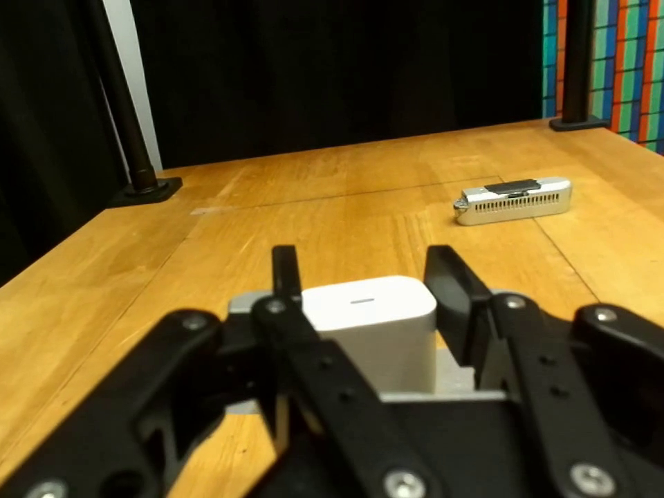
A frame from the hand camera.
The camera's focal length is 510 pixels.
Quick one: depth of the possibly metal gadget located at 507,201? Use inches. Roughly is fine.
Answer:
I'd say 16 inches.
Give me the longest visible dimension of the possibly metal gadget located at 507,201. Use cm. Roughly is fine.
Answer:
close to 9 centimeters
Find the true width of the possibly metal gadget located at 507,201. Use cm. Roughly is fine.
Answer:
Something like 3 centimeters.
